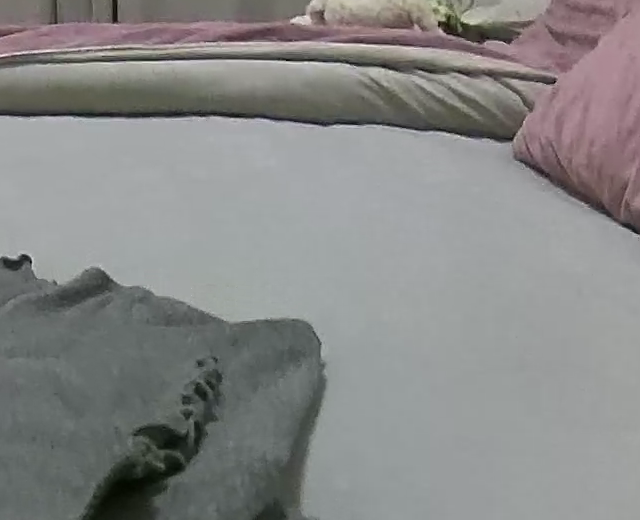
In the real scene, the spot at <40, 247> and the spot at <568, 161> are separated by 46.7 centimetres, point to point.
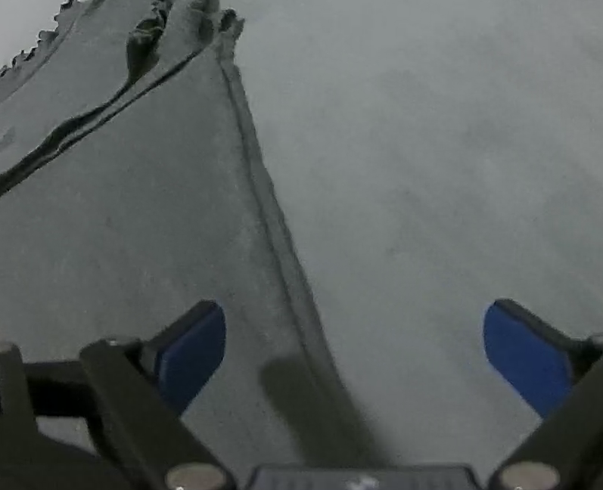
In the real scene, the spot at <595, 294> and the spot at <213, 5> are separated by 28.6 centimetres, point to point.
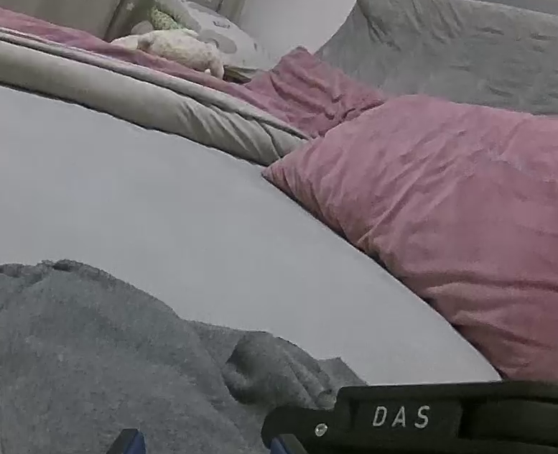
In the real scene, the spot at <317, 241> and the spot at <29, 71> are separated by 52.9 centimetres, point to point.
